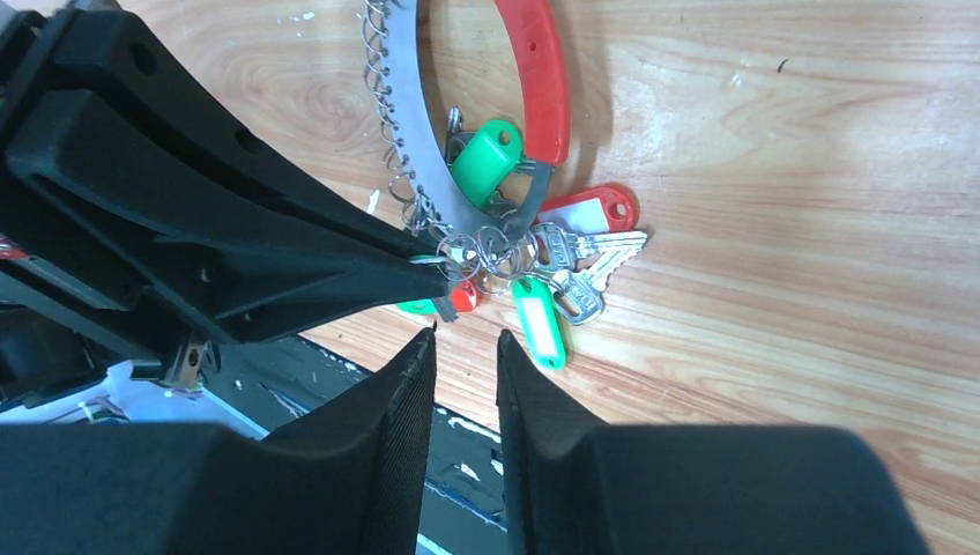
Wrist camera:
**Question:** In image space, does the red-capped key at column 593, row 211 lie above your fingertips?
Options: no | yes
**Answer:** yes

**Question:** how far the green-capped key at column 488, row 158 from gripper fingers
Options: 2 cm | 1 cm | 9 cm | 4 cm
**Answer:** 9 cm

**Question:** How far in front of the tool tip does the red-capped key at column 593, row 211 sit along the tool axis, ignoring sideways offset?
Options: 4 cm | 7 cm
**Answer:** 7 cm

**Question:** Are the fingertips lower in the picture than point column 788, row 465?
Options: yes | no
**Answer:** no

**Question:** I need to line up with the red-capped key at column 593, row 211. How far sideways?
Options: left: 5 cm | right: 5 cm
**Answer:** right: 5 cm

